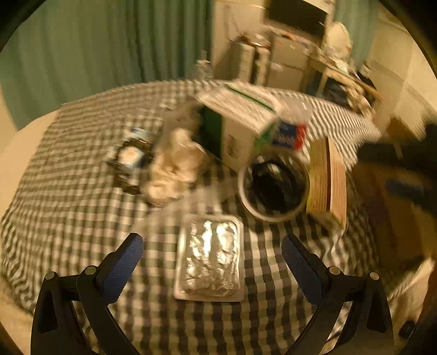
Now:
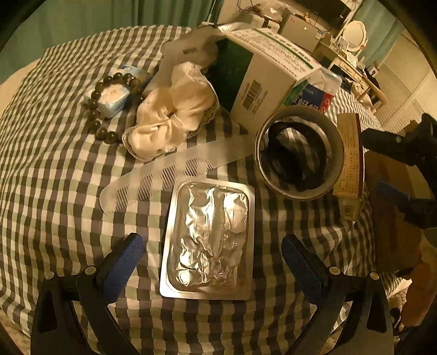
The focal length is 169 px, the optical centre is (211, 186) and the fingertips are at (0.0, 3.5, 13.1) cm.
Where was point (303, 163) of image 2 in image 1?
[284, 191]
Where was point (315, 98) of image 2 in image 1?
[290, 131]
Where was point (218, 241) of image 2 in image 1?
[215, 258]
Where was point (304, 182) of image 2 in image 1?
[286, 207]
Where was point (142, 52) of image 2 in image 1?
[147, 112]
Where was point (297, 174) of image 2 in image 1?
[279, 200]
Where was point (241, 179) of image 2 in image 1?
[232, 212]
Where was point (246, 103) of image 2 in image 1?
[228, 151]
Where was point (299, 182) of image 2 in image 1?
[282, 208]
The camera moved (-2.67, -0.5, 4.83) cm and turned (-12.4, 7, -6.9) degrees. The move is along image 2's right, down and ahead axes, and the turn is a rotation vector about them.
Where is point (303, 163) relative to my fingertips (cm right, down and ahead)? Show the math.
Same point in image 1: (284, 191)
Lens distortion: too large to triangulate
Depth by eye ≈ 15.0 cm
Right of the camera ≈ 9.2 cm
Down from the camera ≈ -2.3 cm
Offset = (right, down, depth) - fingertips = (9.2, -2.3, 15.0) - (0.0, 3.5, 13.1) = (9.2, -5.8, 1.9) cm
Would the fingertips close on that exact spot? no
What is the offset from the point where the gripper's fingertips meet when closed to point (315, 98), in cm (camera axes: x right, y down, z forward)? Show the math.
Same point in image 1: (290, 131)
Lens distortion: too large to triangulate
Depth by eye ≈ 15.7 cm
Right of the camera ≈ 12.7 cm
Down from the camera ≈ -10.8 cm
Offset = (right, down, depth) - fingertips = (12.7, -10.8, 15.7) - (0.0, 3.5, 13.1) = (12.7, -14.3, 2.6) cm
Would the fingertips close on that exact spot? no
